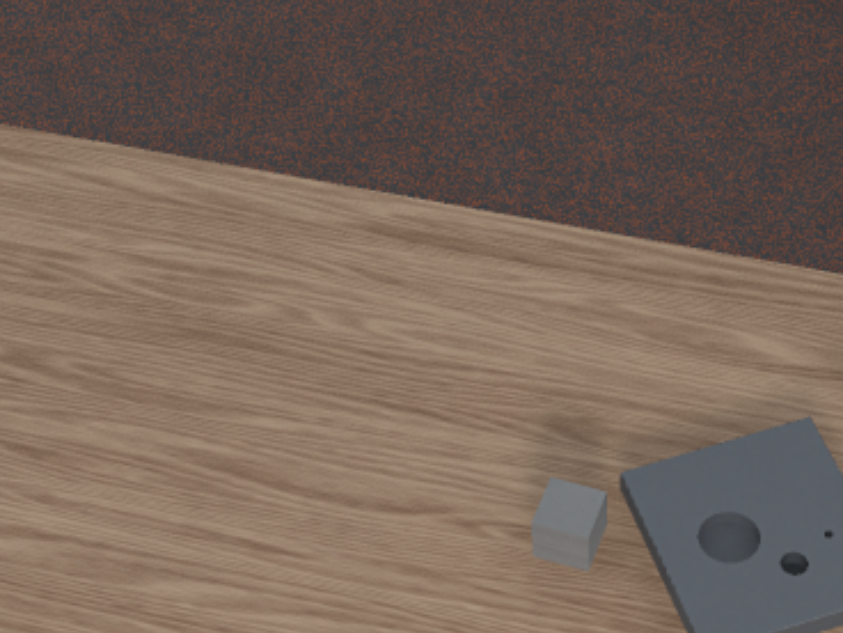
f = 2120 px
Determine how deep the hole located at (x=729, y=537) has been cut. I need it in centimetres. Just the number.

0.9

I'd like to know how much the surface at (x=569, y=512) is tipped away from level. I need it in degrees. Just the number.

0

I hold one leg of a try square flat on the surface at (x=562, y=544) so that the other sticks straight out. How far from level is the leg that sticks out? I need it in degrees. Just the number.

1

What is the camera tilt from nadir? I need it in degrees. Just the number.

41

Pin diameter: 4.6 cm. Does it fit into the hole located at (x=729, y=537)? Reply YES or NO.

NO

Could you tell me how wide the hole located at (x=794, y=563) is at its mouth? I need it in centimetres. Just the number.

1.4

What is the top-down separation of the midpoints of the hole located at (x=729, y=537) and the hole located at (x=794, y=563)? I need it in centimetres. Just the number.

3.6

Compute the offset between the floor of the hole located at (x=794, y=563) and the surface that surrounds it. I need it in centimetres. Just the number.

1.0

